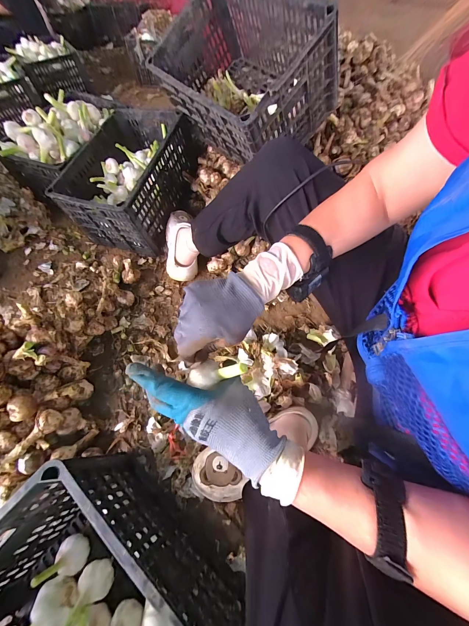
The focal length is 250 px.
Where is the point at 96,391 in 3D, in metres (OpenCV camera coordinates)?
(-0.357, 0.201, 0.635)

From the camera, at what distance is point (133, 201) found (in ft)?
2.359

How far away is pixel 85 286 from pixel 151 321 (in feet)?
0.935

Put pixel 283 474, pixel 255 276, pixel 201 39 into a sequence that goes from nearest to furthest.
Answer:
pixel 283 474 < pixel 255 276 < pixel 201 39

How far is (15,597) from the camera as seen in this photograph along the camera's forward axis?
43.0 cm

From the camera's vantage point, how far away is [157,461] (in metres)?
0.543

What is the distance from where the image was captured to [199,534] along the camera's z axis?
1.537 ft

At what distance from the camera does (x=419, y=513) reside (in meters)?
0.205

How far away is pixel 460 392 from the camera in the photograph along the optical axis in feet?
0.529

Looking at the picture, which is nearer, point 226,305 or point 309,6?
point 226,305

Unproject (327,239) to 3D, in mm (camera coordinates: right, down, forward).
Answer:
(121, -95, 321)

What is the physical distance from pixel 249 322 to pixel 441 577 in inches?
10.28

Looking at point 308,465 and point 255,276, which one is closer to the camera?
point 308,465

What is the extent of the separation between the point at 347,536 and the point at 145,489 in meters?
0.438

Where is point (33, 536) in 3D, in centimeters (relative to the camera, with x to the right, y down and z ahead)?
(-33.4, 37.1, 40.8)

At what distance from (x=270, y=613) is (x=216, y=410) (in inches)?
6.76

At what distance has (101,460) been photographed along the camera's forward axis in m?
0.456

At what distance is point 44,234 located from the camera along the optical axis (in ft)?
3.245

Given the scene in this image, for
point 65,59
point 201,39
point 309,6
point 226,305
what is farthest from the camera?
point 65,59

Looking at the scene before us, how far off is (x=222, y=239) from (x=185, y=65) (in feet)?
2.204

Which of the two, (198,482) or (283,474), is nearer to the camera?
(283,474)

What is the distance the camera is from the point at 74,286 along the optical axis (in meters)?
0.823

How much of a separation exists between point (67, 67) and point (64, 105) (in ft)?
3.458
